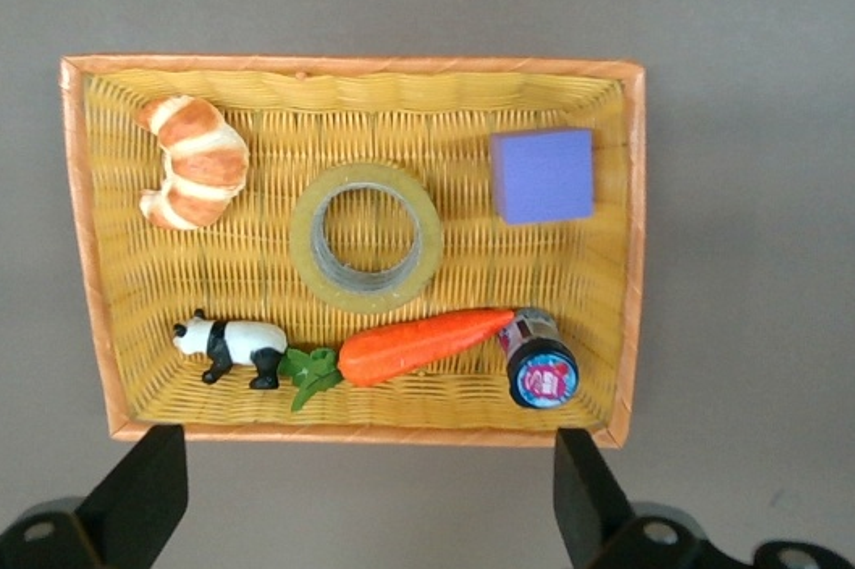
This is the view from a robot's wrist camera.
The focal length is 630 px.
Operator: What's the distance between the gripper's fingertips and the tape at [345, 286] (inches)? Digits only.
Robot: 11.9
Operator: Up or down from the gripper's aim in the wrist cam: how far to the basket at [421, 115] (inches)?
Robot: up: 4.8
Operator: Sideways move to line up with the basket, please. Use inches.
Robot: right: 0.7
